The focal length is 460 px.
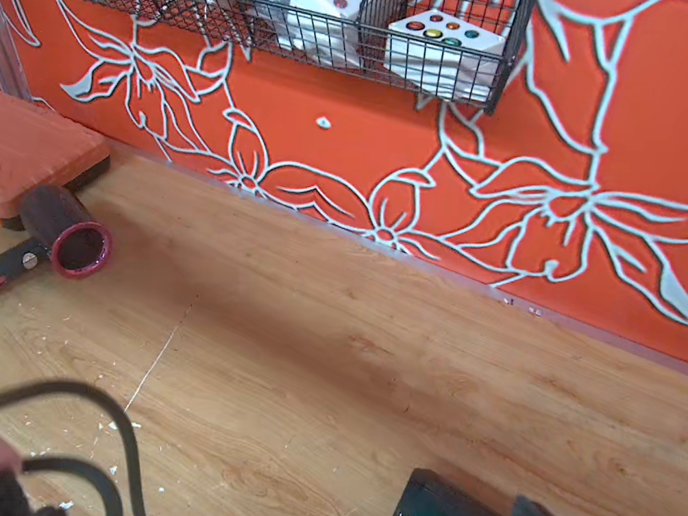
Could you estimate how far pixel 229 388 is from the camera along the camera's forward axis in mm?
480

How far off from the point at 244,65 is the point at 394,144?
0.746ft

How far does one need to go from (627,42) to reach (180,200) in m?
0.564

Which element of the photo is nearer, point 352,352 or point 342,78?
point 352,352

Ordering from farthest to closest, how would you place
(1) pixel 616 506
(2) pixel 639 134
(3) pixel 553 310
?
(3) pixel 553 310 > (2) pixel 639 134 > (1) pixel 616 506

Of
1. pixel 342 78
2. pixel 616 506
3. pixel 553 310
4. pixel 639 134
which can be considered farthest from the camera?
pixel 553 310

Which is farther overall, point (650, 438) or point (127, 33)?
point (127, 33)

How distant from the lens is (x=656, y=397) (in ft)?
1.811

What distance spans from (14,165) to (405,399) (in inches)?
23.68

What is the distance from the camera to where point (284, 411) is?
1.546 ft

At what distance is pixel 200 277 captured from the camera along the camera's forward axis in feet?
1.910

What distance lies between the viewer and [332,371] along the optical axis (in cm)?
51.3

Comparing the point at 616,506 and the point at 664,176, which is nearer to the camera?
the point at 616,506

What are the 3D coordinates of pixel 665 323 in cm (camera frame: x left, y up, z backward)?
(-37.7, -7.3, -59.8)

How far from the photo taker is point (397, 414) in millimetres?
488

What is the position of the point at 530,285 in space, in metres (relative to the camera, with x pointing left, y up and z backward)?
(-0.238, -0.034, -0.639)

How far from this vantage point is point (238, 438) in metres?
0.444

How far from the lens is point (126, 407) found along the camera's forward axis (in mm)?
447

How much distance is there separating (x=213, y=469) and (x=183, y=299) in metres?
0.207

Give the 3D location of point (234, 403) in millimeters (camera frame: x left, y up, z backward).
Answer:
(118, -142, -467)

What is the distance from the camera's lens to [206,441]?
17.16 inches

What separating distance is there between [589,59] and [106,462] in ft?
1.914

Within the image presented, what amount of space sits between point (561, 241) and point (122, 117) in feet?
2.297
